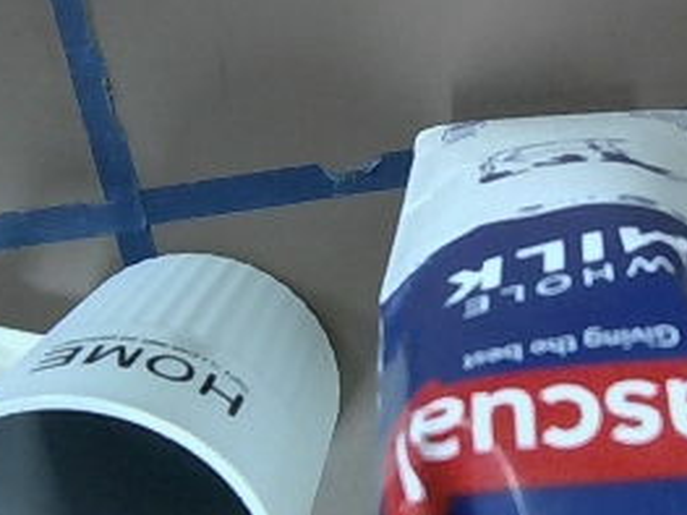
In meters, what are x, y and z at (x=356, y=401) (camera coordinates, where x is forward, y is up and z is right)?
(0.346, -0.041, 0.004)

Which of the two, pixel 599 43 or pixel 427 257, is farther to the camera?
pixel 599 43

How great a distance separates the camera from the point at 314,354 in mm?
325

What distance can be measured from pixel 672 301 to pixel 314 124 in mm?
180

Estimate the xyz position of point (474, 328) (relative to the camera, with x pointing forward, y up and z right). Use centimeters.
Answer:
(15.7, -0.9, 1.7)

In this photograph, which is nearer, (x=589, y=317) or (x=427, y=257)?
(x=589, y=317)

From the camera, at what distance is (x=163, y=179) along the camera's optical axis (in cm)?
33.2

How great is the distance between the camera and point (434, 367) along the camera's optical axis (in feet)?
0.505

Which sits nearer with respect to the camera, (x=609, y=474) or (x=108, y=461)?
(x=609, y=474)

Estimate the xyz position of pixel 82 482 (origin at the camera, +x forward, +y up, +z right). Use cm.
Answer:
(33.2, -5.9, -6.8)

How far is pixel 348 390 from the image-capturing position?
1.133 feet

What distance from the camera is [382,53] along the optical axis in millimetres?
311

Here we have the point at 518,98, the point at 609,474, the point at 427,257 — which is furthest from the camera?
the point at 518,98

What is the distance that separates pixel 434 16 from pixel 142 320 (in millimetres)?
103

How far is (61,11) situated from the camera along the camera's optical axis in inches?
12.63

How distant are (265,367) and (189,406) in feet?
0.120

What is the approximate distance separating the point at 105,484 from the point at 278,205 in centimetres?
8.8

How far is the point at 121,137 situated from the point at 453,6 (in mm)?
94

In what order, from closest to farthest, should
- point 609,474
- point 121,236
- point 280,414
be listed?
point 609,474 → point 280,414 → point 121,236

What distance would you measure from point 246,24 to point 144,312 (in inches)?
3.07

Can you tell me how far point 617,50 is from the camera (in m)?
0.300

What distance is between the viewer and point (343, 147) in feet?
1.052

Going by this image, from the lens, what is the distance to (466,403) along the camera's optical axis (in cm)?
14.5
